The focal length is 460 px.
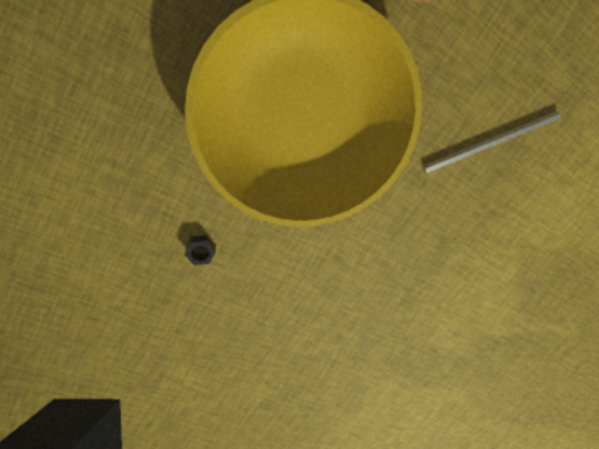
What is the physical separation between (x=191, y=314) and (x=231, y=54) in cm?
13.7

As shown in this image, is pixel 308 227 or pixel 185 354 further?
pixel 185 354

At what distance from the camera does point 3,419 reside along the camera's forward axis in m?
0.262

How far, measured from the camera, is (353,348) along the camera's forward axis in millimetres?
276

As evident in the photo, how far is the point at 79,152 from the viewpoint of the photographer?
0.662 ft

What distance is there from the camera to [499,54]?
8.12 inches

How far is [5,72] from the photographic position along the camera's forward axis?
0.605 feet

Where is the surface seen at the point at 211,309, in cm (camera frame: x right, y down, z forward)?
(-4.7, 4.6, 24.8)

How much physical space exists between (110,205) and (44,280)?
0.170 ft

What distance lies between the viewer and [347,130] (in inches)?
8.22

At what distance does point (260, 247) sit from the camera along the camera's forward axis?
0.235m

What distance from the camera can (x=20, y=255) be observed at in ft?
0.719

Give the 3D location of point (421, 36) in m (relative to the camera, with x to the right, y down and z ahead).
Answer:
(0.054, -0.083, 0.198)

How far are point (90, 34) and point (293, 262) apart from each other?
0.445 ft

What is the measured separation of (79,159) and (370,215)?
13.7 centimetres

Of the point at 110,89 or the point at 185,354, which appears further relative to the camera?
the point at 185,354
